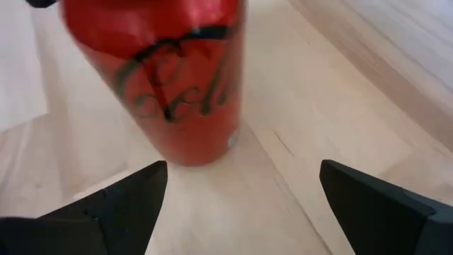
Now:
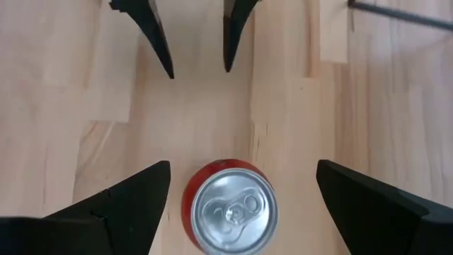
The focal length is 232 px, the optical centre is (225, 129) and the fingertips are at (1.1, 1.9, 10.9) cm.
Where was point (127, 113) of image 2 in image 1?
[44, 106]
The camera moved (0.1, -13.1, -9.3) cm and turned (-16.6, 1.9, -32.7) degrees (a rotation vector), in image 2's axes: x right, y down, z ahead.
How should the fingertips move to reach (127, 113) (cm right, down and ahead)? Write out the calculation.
Same point in image 1: (44, 106)
Lens distortion: small
Without the rotation = (44, 106) rotated by (16.6, -1.9, 32.7) degrees = (73, -82)
Shift in y = -82 - 113 = -195 px
Pixels from centre = -82 - 129 = -211 px
Depth = (focal length * move down - pixels from centre * move ahead) / shift = (232 * (-13.1) - (-211) * (-9.3)) / (-195) = (-3039.2 - 1962.3) / (-195) = -5001.5 / (-195) = 25.6 cm
Right of the camera ~ -11.0 cm
Down from the camera ~ -1.7 cm
From the fingertips = (right, down, depth) - fingertips = (-11.0, -1.7, 25.6) - (1.1, 1.9, 10.9) = (-12.1, -3.6, 14.7) cm
Between the fingers? no
